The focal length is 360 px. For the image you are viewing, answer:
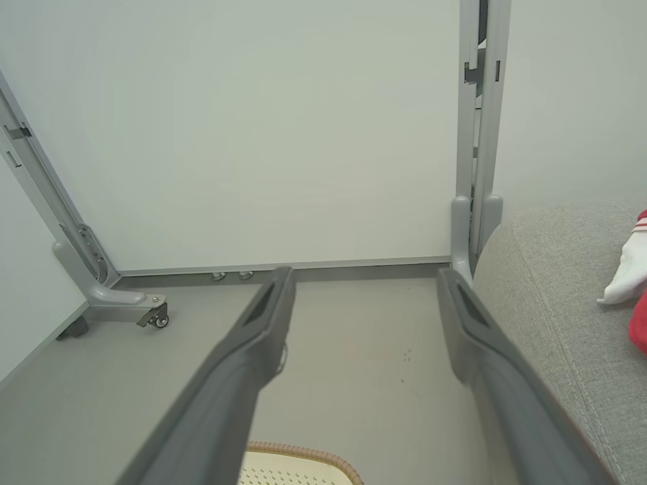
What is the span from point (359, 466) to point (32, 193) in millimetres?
887

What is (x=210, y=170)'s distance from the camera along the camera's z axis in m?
0.84

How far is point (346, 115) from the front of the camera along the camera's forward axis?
0.72 meters

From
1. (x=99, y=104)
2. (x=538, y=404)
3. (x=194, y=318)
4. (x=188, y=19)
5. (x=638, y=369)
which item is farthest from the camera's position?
(x=194, y=318)

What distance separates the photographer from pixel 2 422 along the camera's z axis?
2.566 feet

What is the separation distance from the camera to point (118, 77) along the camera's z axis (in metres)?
0.77

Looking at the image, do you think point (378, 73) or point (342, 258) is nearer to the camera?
point (378, 73)

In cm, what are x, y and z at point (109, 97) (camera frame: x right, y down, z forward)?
(-45.6, -31.0, 79.3)

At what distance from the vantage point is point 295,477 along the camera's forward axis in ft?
1.53

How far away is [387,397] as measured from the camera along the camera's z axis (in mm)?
649

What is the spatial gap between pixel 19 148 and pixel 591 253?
3.652 feet

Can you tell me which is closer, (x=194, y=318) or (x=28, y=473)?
(x=28, y=473)

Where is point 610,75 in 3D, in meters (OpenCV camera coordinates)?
(0.513, -0.302, 0.592)

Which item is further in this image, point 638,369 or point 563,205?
point 563,205

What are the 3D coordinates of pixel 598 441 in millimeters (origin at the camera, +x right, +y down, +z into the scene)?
(190, 138, 225)

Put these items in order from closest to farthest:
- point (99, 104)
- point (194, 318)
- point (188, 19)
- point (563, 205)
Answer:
point (563, 205)
point (188, 19)
point (99, 104)
point (194, 318)

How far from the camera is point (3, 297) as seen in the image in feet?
2.53

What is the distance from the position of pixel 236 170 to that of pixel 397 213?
1.252 feet

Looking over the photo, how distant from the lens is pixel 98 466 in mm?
654

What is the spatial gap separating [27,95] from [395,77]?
80.7 centimetres

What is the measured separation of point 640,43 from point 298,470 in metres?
0.87

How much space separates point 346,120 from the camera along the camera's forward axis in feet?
2.39

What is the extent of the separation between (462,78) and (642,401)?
0.60 m
